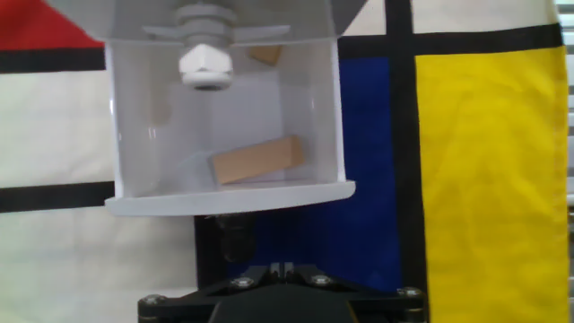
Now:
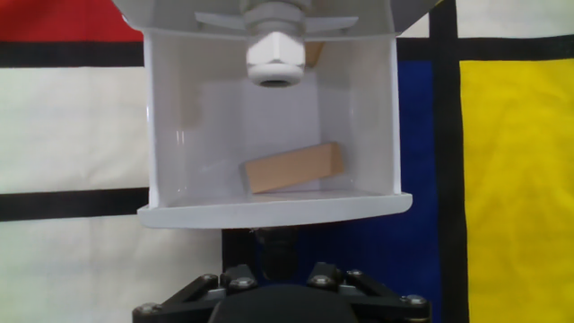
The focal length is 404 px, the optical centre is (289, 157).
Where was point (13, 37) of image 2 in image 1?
[0, 47]
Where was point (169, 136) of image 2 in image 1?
[139, 134]
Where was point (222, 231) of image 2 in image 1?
[194, 219]
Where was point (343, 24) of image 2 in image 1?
[280, 31]
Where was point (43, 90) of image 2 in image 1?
[28, 94]
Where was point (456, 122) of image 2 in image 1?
[413, 114]
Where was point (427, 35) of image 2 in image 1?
[384, 32]
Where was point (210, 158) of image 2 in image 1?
[181, 152]
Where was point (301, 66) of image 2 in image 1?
[229, 73]
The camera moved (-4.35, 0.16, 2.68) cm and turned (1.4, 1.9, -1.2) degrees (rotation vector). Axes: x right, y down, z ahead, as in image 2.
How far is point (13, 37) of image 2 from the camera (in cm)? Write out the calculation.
Same point in image 1: (0, 47)
Lens distortion: small
With the camera's turn undone = (0, 47) rotated by (-1.4, -1.9, 1.2) degrees = (-16, 49)
Shift in x = -16 - 13 = -29 px
Pixels from centre = -16 - 289 = -305 px
Depth = (focal length · move right - pixels from centre · move ahead) / shift = (404 · (-4.35) - (-305) · 2.68) / (-29) = (-1757.4 - (-817.4)) / (-29) = -940 / (-29) = 32.4 cm
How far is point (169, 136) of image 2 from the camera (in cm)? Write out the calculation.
Same point in image 1: (139, 134)
Lens distortion: small
With the camera's turn undone = (139, 134) rotated by (-1.4, -1.9, 1.2) degrees = (124, 140)
Shift in x = 124 - 169 = -45 px
Pixels from centre = 124 - 289 = -165 px
Depth = (focal length · move right - pixels from centre · move ahead) / shift = (404 · (-4.35) - (-165) · 2.68) / (-45) = (-1757.4 - (-442.2)) / (-45) = -1315.2 / (-45) = 29.2 cm
